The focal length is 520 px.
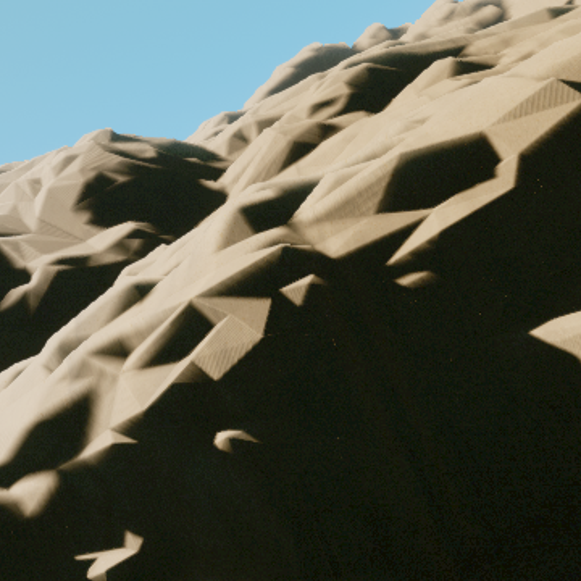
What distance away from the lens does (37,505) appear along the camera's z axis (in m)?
5.96

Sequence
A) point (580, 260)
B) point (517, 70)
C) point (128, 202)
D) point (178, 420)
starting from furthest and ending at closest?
point (128, 202) > point (517, 70) > point (178, 420) > point (580, 260)

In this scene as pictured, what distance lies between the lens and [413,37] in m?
78.3

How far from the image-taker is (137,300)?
263 inches

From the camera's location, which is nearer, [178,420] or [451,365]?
[451,365]

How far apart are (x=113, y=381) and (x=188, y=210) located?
7.87m

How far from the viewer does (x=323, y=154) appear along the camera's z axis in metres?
10.9

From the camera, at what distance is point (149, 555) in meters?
5.26

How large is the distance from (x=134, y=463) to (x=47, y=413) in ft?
4.55

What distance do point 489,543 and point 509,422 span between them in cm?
101

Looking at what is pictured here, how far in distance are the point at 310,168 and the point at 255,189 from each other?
180 inches

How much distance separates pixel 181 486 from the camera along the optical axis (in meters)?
5.30

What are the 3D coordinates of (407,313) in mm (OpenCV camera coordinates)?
(1106, 220, 4683)

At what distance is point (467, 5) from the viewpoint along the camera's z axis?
7589 centimetres

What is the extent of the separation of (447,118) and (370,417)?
349cm

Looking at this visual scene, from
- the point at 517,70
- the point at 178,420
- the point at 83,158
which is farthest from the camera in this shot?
the point at 83,158

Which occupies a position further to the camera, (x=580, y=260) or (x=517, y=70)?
(x=517, y=70)

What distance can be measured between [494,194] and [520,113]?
40.6 inches

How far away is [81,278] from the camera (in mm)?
11043

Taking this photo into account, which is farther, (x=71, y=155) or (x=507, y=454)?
(x=71, y=155)

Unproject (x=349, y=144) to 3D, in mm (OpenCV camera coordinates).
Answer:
(1244, -2922, 10398)

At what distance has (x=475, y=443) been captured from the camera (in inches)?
165

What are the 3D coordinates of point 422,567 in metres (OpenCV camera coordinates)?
(1.14, 2.37, 4.23)
